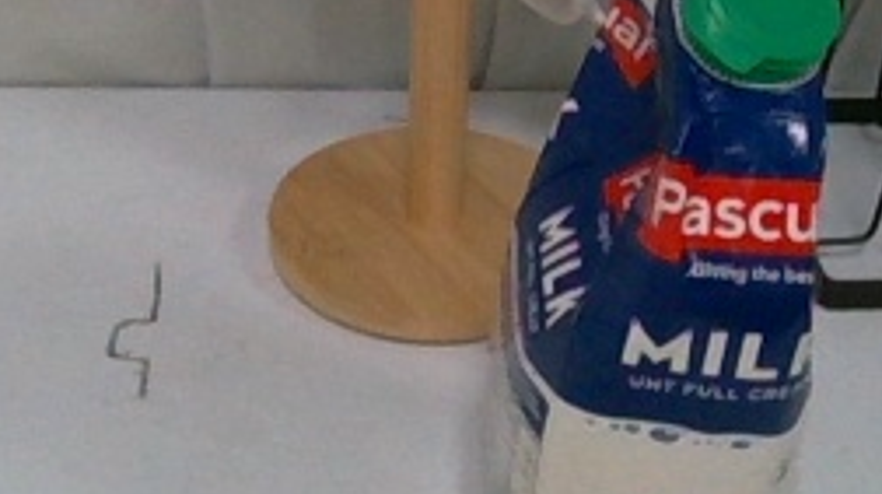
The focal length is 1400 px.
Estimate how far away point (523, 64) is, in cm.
63.4
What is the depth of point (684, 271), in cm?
28.6
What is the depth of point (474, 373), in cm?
47.9
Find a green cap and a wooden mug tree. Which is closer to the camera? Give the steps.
Green cap: pixel (761, 19), depth ≈ 27.2 cm
Wooden mug tree: pixel (390, 229), depth ≈ 52.7 cm
Depths: 27.2 < 52.7
Answer: green cap
